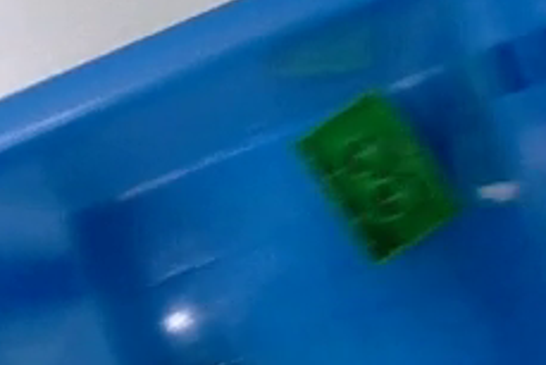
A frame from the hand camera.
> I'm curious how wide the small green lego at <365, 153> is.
3.1 centimeters.
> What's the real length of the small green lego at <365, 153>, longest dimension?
4.6 centimeters.
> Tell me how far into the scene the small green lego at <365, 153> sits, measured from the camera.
29.0 centimeters.
